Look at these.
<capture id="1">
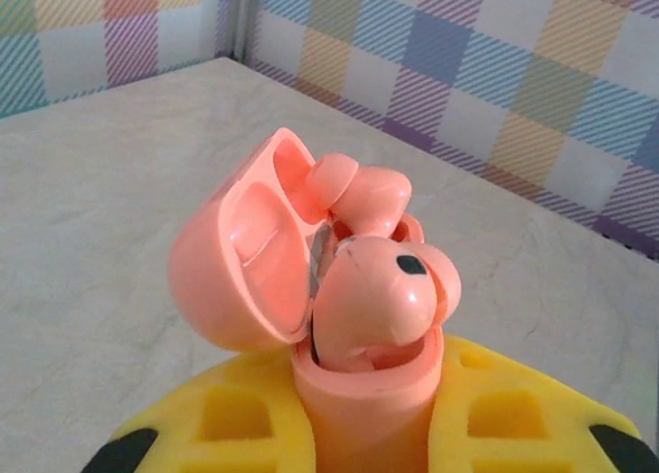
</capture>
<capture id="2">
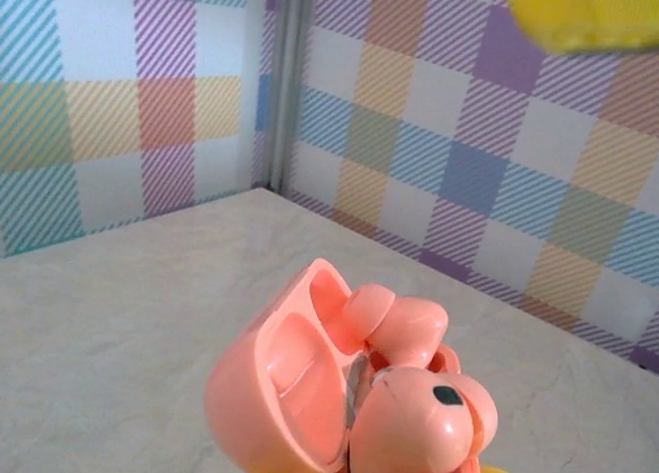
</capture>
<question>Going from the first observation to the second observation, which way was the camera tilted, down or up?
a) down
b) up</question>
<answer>b)</answer>
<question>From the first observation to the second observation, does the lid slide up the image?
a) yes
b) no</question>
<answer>b)</answer>
